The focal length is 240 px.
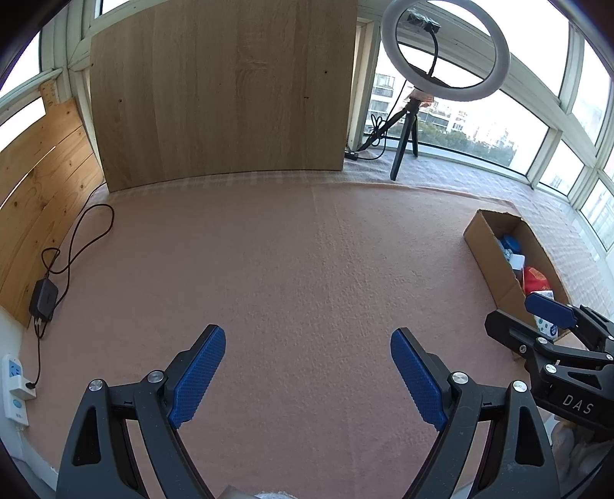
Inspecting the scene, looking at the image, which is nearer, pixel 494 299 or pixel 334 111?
pixel 494 299

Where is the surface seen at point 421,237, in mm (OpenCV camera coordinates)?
(189, -40, 360)

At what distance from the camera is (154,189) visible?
0.402 meters

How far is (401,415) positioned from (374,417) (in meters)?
0.032

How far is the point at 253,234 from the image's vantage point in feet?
1.107

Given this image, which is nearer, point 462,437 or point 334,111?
point 462,437

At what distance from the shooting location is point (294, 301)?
27.6 centimetres

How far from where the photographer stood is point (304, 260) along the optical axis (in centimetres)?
31.4

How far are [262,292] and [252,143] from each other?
0.971ft

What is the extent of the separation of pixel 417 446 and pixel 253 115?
1.800 feet

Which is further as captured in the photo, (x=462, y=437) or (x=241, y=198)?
(x=241, y=198)

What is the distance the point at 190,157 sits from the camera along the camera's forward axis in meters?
0.397

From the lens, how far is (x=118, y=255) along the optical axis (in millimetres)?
294

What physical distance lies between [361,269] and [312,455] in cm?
23.6

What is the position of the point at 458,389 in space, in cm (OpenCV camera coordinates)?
(5.2, 4.4, 6.0)

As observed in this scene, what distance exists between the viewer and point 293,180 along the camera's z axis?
1.416ft

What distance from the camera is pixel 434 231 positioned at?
37.4cm
